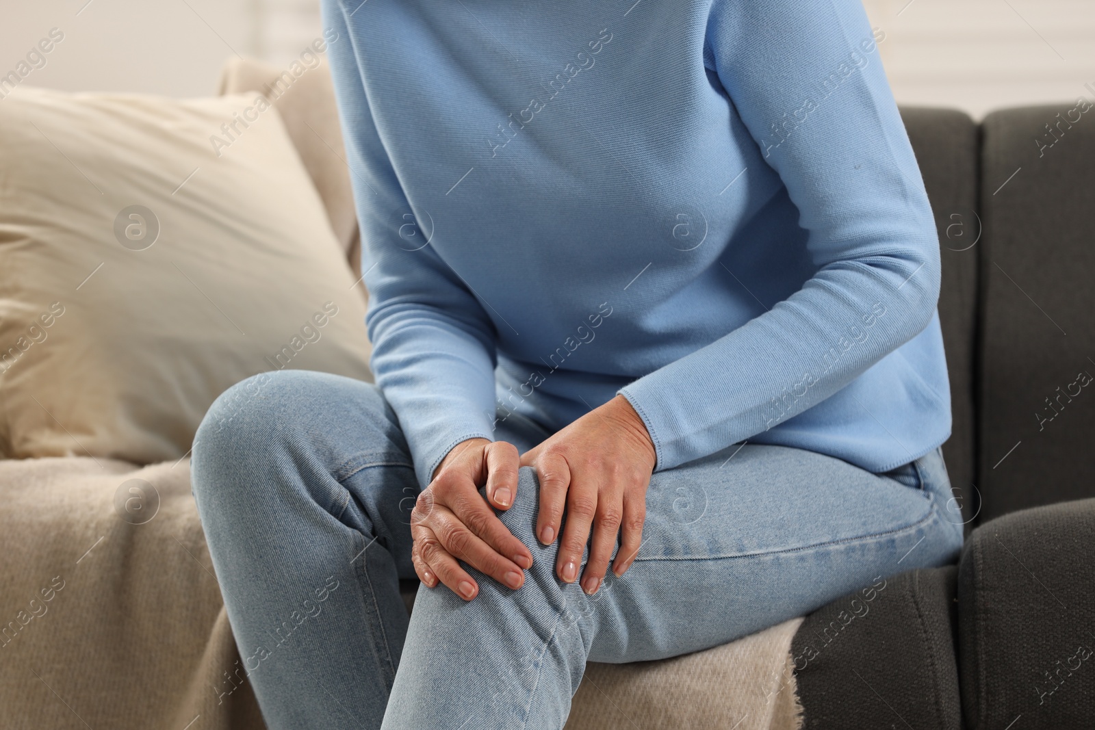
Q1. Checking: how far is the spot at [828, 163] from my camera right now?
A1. about 32.3 in

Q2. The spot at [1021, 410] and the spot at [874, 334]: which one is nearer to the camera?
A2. the spot at [874, 334]

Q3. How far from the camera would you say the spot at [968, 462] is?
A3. about 47.8 in

